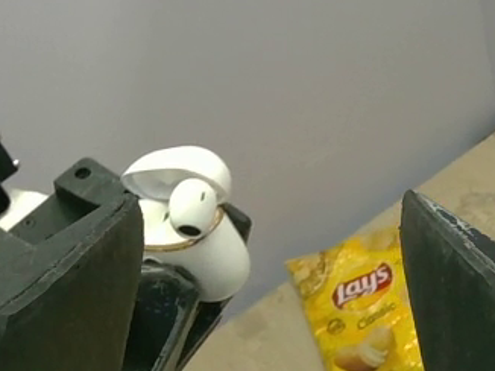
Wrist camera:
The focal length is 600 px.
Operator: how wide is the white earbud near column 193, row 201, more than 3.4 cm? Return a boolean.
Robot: false
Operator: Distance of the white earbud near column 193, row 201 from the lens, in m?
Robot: 0.185 m
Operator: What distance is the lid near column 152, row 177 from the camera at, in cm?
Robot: 21.0 cm
